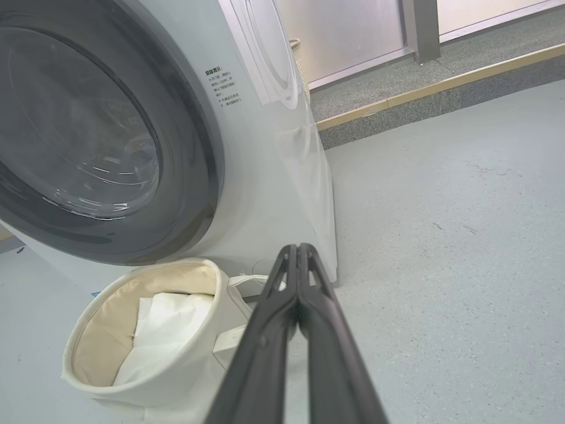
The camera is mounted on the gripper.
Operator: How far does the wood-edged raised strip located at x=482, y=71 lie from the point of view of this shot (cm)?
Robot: Close to 90.9 cm.
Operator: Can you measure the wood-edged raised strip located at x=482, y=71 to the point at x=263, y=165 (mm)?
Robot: Approximately 930 mm.
